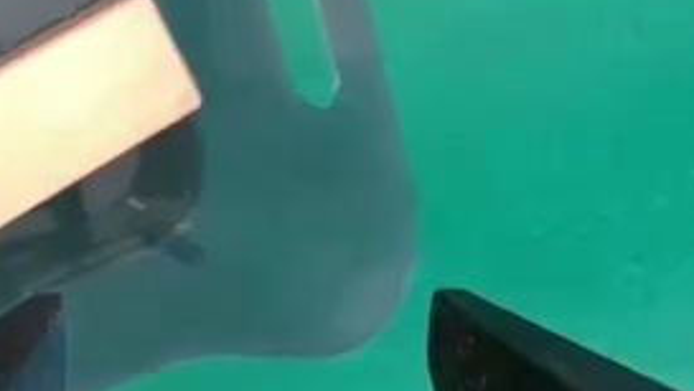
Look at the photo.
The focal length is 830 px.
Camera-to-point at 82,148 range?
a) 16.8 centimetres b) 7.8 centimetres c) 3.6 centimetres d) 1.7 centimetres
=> a) 16.8 centimetres
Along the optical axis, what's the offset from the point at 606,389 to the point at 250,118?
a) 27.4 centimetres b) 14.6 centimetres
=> b) 14.6 centimetres
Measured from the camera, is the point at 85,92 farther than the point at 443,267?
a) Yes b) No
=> b) No
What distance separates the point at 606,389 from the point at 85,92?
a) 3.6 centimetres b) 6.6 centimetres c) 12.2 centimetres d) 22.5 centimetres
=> c) 12.2 centimetres
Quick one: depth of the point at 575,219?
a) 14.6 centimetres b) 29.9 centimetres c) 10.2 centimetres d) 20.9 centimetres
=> b) 29.9 centimetres
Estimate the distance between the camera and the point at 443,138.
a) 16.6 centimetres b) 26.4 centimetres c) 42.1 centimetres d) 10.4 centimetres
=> b) 26.4 centimetres
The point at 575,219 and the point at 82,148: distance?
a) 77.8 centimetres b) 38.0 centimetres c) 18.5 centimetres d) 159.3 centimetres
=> c) 18.5 centimetres
